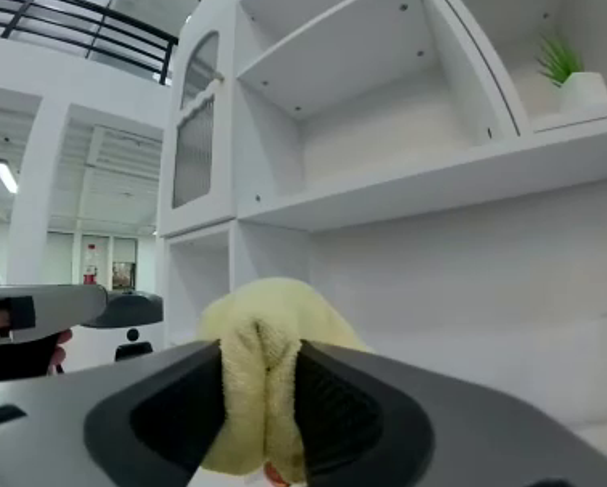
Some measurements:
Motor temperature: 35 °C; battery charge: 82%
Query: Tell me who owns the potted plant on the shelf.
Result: I can't tell who owns the plant from a photo.
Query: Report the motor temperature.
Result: The motor temperature is 35 °C.
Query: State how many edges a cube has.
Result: A cube has 12 edges.
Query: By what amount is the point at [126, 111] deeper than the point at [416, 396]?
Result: From the camera, the point at [126, 111] is more distant than the point at [416, 396] by 53.6 inches.
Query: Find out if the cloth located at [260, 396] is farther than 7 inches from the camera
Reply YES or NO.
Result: NO
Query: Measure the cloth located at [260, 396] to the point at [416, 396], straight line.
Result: distance from the cloth located at [260, 396] to the point at [416, 396] is roughly 2.4 inches
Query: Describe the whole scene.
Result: A gripper with dark fingers is holding a pale yellow cloth near a white cabinet with open shelves and a glass-paned door. A small green plant in a white pot sits on a shelf at the upper right. To the left, a bright room with white pillars and a black railing above can be seen, along with part of another device and someone's fingers.
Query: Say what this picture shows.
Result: A dark-fingered gripper holds a pale yellow cloth in front of a white shelving unit in a bright indoor space.
